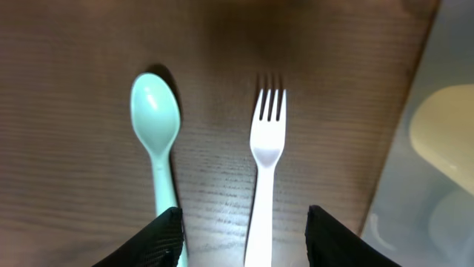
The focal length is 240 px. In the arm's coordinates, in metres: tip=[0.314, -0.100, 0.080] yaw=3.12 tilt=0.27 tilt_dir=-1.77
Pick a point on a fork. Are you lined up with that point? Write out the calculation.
Fork: pixel (269, 126)
Spot straight below the gripper: (231, 156)
Error right in the image ~ 0.027 m
Error up in the image ~ 0.024 m
Image right, in the arm's axes = (cos(yaw), sin(yaw)) = (cos(3.12), sin(3.12)) = (-1.000, 0.022)
Image up, in the arm's axes = (-sin(yaw), cos(yaw)) = (-0.022, -1.000)
Move = error right * image right + error up * image up = 0.027 * (-1.000, 0.022) + 0.024 * (-0.022, -1.000) = (-0.028, -0.023) m
Target = tip + move = (0.314, -0.100) + (-0.028, -0.023) = (0.286, -0.123) m
Length of the move = sqrt((-0.028)**2 + (-0.023)**2) = 0.036 m
Lined up (within 0.02 m)? 0.036 >= 0.02, so no
